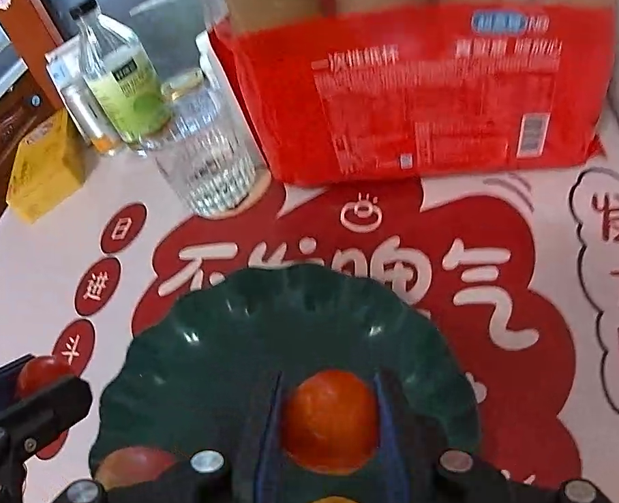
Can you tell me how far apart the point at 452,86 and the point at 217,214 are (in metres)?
0.224

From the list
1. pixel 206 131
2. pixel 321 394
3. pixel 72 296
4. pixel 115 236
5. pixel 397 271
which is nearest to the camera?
pixel 321 394

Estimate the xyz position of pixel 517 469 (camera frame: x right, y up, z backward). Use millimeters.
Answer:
(115, -121, -189)

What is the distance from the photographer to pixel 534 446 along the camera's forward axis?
7.60 inches

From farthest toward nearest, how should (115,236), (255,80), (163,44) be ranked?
1. (163,44)
2. (115,236)
3. (255,80)

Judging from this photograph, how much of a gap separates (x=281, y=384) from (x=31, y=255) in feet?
1.465

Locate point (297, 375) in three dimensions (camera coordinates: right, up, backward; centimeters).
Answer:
(-0.8, -7.7, -24.9)

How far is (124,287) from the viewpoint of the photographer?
344 mm

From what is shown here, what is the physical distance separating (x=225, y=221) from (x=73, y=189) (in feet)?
0.832

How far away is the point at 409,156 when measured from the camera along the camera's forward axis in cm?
30.4

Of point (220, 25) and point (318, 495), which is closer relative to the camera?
point (318, 495)

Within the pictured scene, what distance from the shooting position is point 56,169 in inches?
17.19

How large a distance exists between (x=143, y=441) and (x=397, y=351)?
0.176 metres

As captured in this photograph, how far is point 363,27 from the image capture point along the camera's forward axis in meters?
0.220

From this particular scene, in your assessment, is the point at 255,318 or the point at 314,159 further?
the point at 314,159

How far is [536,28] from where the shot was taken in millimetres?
202

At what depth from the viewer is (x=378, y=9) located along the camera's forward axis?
213 mm

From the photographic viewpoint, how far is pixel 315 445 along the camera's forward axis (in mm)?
102

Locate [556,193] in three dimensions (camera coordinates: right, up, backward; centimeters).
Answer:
(19.6, 4.8, -28.8)

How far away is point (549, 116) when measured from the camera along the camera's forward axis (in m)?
0.256

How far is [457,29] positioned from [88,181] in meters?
0.447

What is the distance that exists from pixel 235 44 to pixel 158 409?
244 millimetres

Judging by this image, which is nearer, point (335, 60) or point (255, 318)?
point (335, 60)
